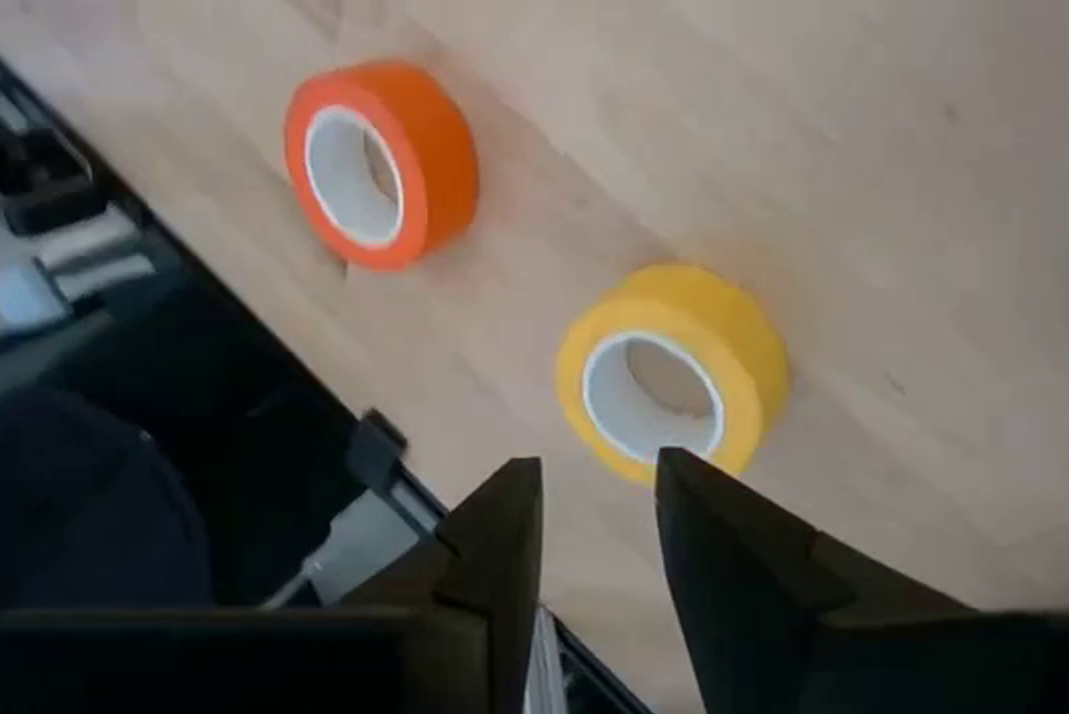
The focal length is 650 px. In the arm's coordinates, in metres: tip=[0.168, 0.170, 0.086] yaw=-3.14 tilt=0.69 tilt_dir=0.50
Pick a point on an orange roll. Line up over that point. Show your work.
Orange roll: pixel (378, 101)
Spot straight below the gripper: (776, 267)
Gap right in the picture: about -0.111 m
Gap up in the picture: about 0.027 m
Picture right, in the arm's axes = (cos(yaw), sin(yaw)) = (cos(-3.14), sin(-3.14)) = (-1.000, -0.002)
Picture up, in the arm's axes = (-sin(yaw), cos(yaw)) = (0.002, -1.000)
Move = gap right * picture right + gap up * picture up = -0.111 * (-1.000, -0.002) + 0.027 * (0.002, -1.000) = (0.111, -0.027) m
Goal = tip + move = (0.168, 0.170) + (0.111, -0.027) = (0.279, 0.143) m
Distance to move = sqrt(0.111^2 + (-0.027)^2) = 0.114 m
Lined up to begin with (within 0.02 m)? 0.114 >= 0.02, so no
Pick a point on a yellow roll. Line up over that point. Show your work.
Yellow roll: pixel (680, 311)
Spot straight below the gripper: (776, 267)
Gap right in the picture: about -0.015 m
Gap up in the picture: about -0.008 m
Picture right, in the arm's axes = (cos(yaw), sin(yaw)) = (cos(-3.14), sin(-3.14)) = (-1.000, -0.002)
Picture up, in the arm's axes = (-sin(yaw), cos(yaw)) = (0.002, -1.000)
Move = gap right * picture right + gap up * picture up = -0.015 * (-1.000, -0.002) + (-0.008) * (0.002, -1.000) = (0.015, 0.008) m
Goal = tip + move = (0.168, 0.170) + (0.015, 0.008) = (0.183, 0.178) m
Distance to move = sqrt(0.015^2 + 0.008^2) = 0.017 m
Lined up to begin with (within 0.02 m)? 0.017 < 0.02, so yes
